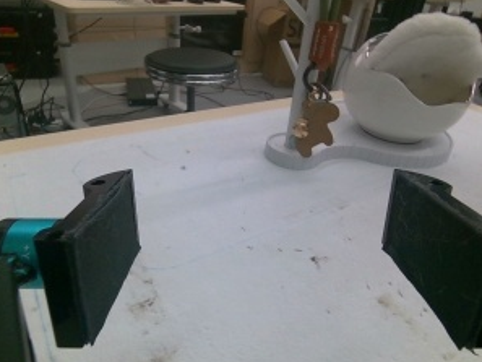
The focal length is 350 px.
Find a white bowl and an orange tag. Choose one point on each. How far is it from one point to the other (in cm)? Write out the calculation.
White bowl: at (391, 114), depth ≈ 36.8 cm
Orange tag: at (327, 30), depth ≈ 29.2 cm
Difference across the image ≈ 10.4 cm
Depth difference = 36.8 - 29.2 = 7.6 cm
Distance = sqrt(difference across the image^2 + depth difference^2) = sqrt(10.4^2 + 7.6^2) = 12.9 cm
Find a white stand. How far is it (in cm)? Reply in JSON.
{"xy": [356, 145], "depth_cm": 38.6}
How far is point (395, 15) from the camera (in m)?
1.370
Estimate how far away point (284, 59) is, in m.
2.606
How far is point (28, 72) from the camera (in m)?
2.330
